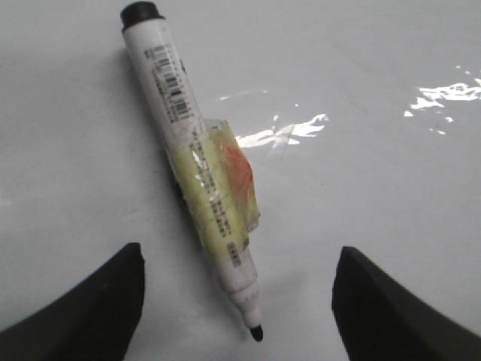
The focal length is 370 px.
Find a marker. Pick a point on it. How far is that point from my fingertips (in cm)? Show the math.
Where the fingertips would meet: at (239, 270), depth ~ 11.6 cm
Marker: at (194, 158), depth ~ 13.0 cm
Forward = object depth - fingertip depth = 13.0 - 11.6 = 1.4 cm
Right of the fingertips ~ -1.6 cm
Down from the fingertips ~ -3.6 cm
Distance = sqrt(forward**2 + right**2 + down**2) = sqrt(1.4**2 + (-1.6)**2 + (-3.6)**2) = 4.2 cm
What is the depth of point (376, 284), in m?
0.089
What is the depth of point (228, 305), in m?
0.167
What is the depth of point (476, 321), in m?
0.191
